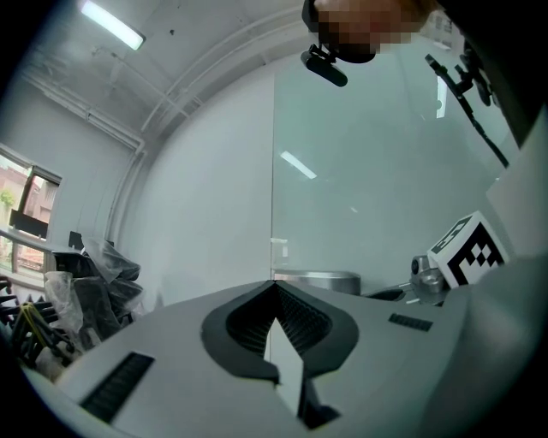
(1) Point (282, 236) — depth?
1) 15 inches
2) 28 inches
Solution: 1)
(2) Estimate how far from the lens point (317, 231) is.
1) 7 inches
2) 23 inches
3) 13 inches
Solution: 3)
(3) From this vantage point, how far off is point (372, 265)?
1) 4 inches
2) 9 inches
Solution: 2)
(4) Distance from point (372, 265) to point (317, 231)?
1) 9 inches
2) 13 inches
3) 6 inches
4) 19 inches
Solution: 3)
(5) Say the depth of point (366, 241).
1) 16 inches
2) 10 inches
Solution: 2)
